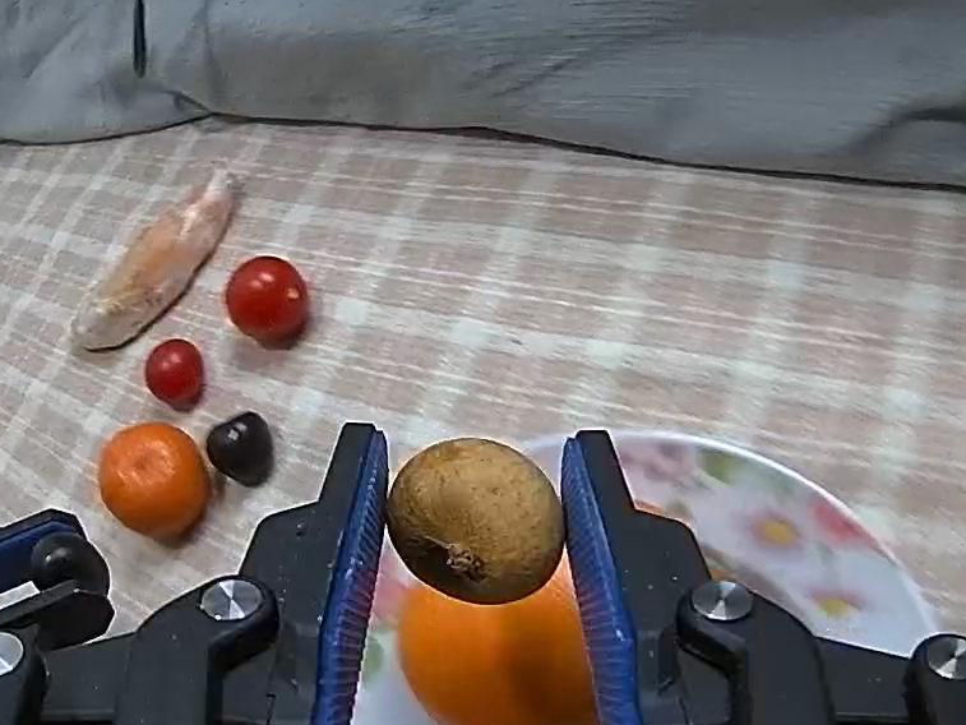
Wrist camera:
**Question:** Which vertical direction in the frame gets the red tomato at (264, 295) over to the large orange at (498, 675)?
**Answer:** Down.

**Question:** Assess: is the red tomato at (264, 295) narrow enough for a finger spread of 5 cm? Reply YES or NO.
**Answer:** YES.

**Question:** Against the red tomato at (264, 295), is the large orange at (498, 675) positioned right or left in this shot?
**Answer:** Right.

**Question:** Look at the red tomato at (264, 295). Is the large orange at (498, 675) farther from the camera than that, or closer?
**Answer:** Closer.

